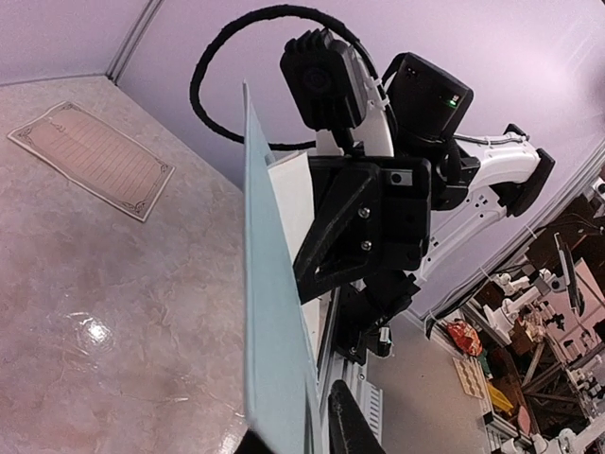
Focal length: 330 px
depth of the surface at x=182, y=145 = 65.7 cm
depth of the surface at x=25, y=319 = 22.7 cm
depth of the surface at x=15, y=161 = 32.3 cm
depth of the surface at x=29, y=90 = 41.7 cm
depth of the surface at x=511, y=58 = 54.6 cm
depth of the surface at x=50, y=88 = 46.2 cm
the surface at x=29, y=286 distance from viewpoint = 25.1 cm
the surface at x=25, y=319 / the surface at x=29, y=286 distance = 3.9 cm
